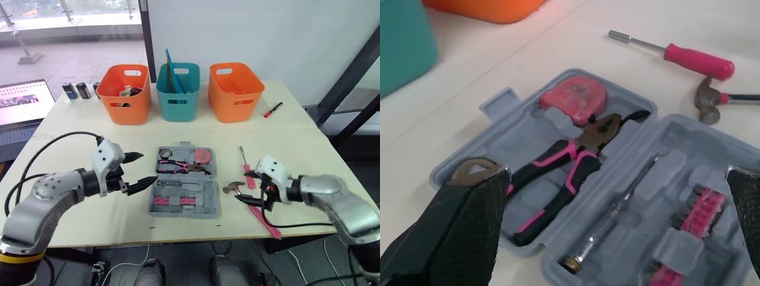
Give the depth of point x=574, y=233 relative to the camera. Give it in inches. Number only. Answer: 9.1
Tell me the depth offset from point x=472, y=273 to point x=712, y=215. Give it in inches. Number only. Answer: 6.4
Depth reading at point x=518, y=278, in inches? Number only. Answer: 9.0
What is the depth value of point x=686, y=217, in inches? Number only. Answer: 9.3
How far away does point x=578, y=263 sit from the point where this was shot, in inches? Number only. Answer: 8.8
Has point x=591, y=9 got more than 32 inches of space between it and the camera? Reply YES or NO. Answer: NO
